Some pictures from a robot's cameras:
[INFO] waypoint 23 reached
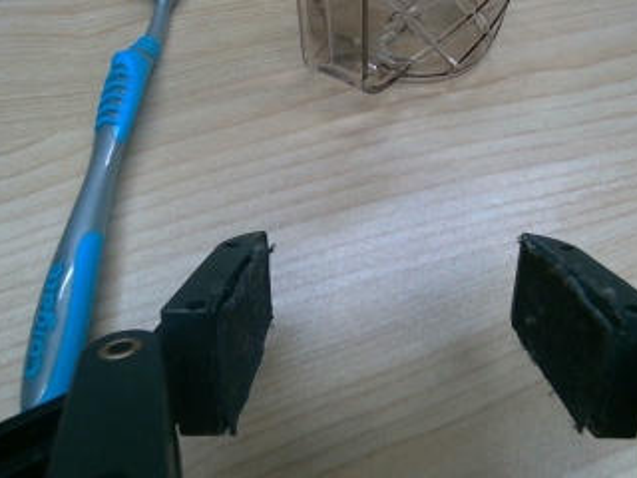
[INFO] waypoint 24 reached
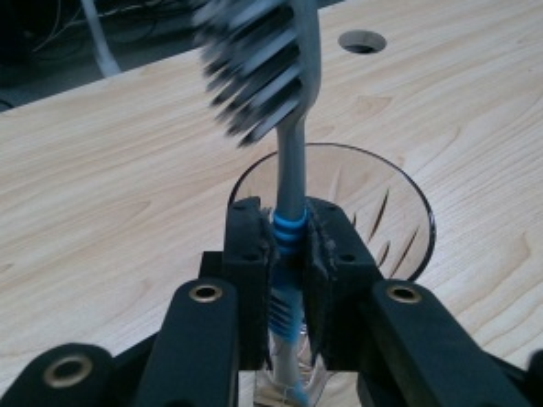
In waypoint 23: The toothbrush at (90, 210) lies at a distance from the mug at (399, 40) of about 11 centimetres.
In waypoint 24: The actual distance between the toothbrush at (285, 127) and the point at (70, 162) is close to 28 centimetres.
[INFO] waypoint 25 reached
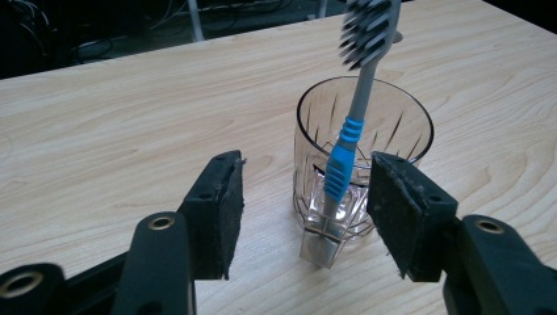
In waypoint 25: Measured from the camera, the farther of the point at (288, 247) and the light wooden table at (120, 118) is the light wooden table at (120, 118).
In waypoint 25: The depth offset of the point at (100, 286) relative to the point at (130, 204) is -17 centimetres.
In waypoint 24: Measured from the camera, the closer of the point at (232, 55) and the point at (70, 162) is the point at (232, 55).
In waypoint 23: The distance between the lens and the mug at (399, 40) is 14 centimetres.
